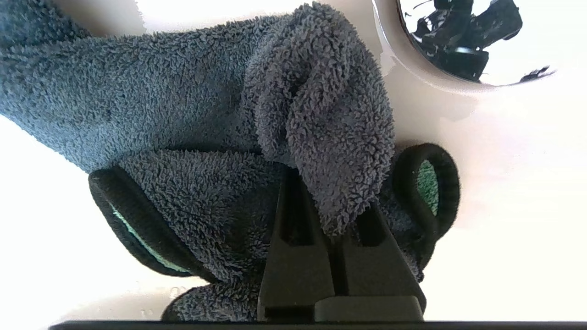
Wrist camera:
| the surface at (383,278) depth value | 0.073 m |
